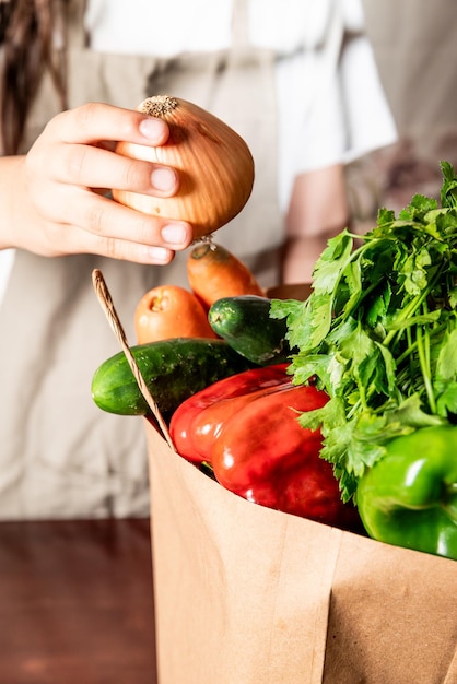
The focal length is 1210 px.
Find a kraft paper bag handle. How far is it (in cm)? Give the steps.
Location: (125, 348)
Endpoints: (94, 269), (171, 448)
Size in the image = √((171 - 94)² + (448 - 269)²) = 195 px
Physical size ≈ 11.2 cm
Distance = focal length × physical size / size in the image = 1210 × 11.2 / 195 = 69.5 cm
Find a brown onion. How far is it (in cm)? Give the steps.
Location: (195, 166)
Endpoints: (156, 96), (224, 224)
Size in the image = √((224 - 156)² + (224 - 96)²) = 145 px
Physical size ≈ 8.4 cm
Distance = focal length × physical size / size in the image = 1210 × 8.4 / 145 = 70.1 cm
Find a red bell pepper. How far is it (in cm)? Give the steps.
Location: (262, 445)
Endpoints: (199, 392), (359, 526)
Size in the image = √((359 - 199)² + (526 - 392)²) = 209 px
Physical size ≈ 11.4 cm
Distance = focal length × physical size / size in the image = 1210 × 11.4 / 209 = 66.0 cm
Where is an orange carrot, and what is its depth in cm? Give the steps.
Location: (171, 316)
Endpoints: (135, 314), (207, 317)
Size in the image = √((207 - 135)² + (317 - 314)²) = 72 px
Physical size ≈ 4.9 cm
Distance = focal length × physical size / size in the image = 1210 × 4.9 / 72 = 82.3 cm
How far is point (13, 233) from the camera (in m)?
0.933
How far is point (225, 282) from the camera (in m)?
0.835
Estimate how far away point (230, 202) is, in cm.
70.7
